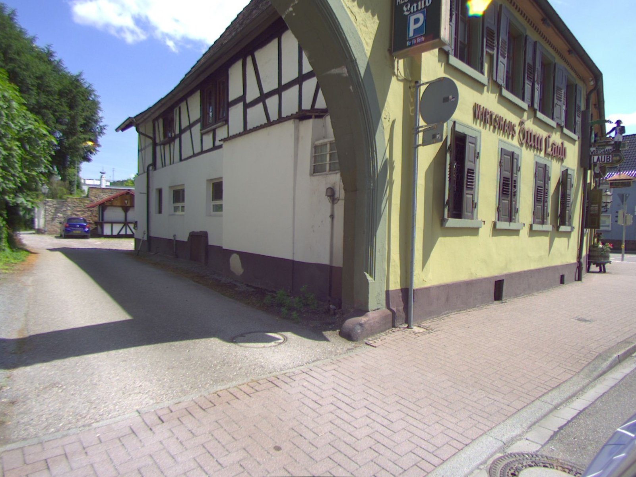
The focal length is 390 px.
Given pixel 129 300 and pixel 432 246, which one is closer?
pixel 432 246

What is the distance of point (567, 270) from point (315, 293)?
7.94 metres

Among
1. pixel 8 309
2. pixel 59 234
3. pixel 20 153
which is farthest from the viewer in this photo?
pixel 59 234

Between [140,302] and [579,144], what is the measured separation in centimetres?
1198

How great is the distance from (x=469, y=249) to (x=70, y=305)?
256 inches

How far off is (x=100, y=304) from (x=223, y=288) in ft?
7.54

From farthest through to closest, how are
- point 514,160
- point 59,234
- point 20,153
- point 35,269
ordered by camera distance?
point 59,234
point 35,269
point 20,153
point 514,160

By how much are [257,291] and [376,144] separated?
374 centimetres

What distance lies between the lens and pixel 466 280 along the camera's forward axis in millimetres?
6788

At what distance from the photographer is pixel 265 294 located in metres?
7.14

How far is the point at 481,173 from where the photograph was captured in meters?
7.10

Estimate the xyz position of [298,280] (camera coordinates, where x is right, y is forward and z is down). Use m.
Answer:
(-0.34, 7.04, 0.72)

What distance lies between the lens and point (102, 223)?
98.1 ft

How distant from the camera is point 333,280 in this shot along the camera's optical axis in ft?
20.9

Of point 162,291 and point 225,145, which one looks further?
point 225,145

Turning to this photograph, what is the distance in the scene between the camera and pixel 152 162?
15596 millimetres

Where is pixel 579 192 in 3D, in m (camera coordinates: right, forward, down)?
(7.48, 11.38, -1.28)

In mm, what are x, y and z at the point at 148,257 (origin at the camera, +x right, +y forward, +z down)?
(-5502, 12776, 601)

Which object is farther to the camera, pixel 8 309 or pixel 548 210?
pixel 548 210

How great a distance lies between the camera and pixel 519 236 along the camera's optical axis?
8456 mm

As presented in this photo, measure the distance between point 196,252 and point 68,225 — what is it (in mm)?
20930

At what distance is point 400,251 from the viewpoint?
5.63 m

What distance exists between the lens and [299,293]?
6994 mm
